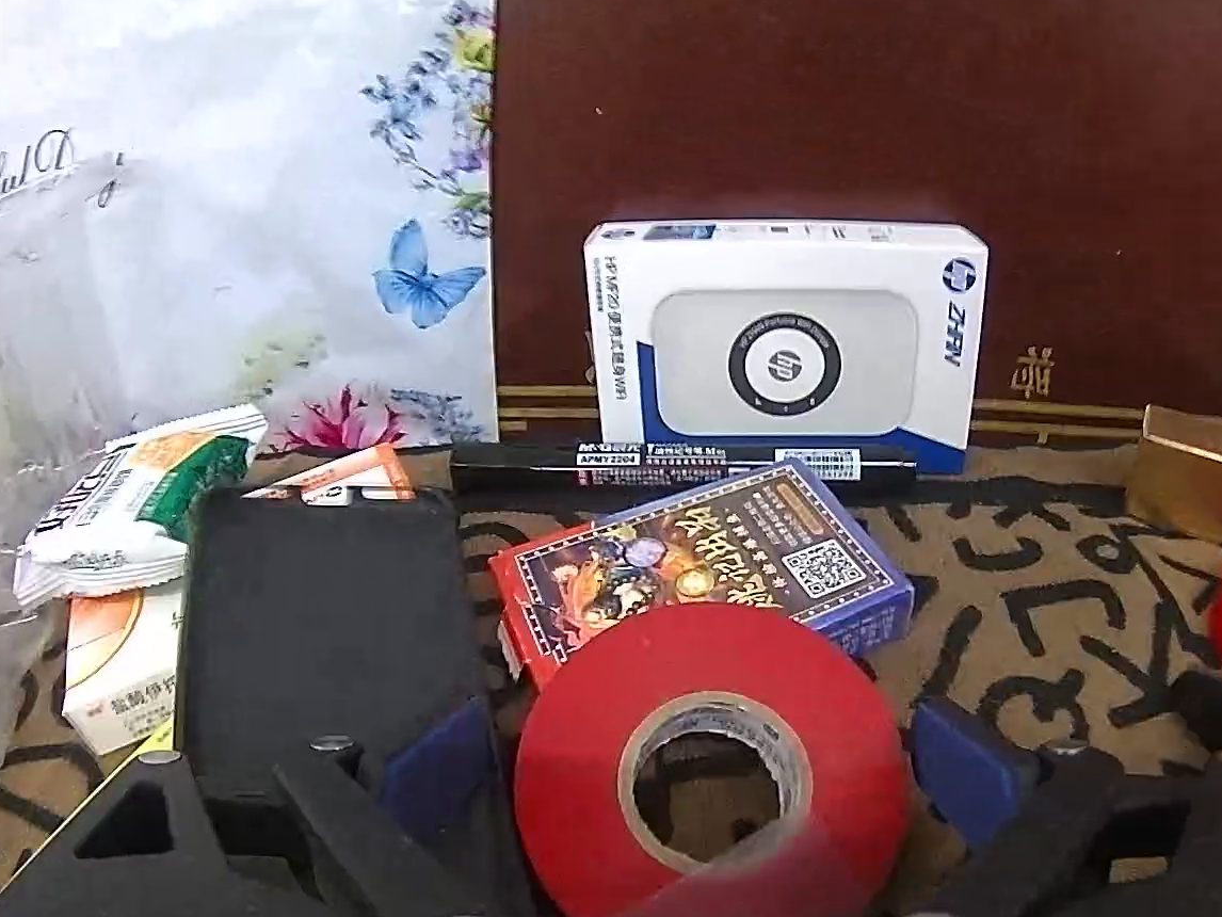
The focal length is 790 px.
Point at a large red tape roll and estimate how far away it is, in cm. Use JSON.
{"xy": [741, 674], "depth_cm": 14.8}
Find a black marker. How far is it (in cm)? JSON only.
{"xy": [859, 471], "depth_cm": 23.1}
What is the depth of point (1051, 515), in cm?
22.4
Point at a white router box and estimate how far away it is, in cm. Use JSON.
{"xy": [736, 332], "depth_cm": 22.5}
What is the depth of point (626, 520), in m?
0.207
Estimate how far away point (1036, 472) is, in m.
0.246
